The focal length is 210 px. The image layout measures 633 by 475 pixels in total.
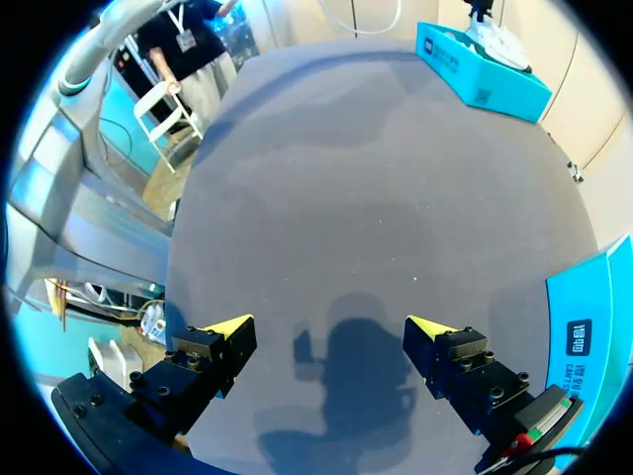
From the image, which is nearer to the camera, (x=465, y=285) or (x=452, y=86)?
(x=465, y=285)

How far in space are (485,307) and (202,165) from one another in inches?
21.93

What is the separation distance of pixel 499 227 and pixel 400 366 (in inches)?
9.68

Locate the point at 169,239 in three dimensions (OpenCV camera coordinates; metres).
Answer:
(-0.560, -0.013, 0.568)

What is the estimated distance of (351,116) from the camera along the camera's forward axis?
34.2cm

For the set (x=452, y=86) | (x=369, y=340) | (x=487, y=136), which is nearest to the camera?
(x=369, y=340)

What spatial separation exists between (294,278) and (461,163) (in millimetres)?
320

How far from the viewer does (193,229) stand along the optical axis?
0.31 meters

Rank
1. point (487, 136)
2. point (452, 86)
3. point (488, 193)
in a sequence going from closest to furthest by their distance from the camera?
1. point (488, 193)
2. point (487, 136)
3. point (452, 86)

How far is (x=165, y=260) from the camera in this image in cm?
55.1

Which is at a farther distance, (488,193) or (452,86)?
(452,86)

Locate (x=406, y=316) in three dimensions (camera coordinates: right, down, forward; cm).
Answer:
(8.9, 8.5, 22.4)

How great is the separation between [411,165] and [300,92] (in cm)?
32.9

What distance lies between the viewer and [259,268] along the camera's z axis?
0.27 meters

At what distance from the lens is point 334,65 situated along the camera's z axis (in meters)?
0.44

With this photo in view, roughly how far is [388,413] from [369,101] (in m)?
0.53

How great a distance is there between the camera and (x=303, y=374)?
216 mm

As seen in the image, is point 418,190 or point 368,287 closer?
point 368,287

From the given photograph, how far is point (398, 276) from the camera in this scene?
0.789ft

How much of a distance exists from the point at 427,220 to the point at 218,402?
40.4 centimetres

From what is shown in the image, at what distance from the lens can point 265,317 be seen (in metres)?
0.24

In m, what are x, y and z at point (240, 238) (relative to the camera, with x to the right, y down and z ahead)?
(-0.131, -0.007, 0.286)

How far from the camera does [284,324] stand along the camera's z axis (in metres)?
0.24
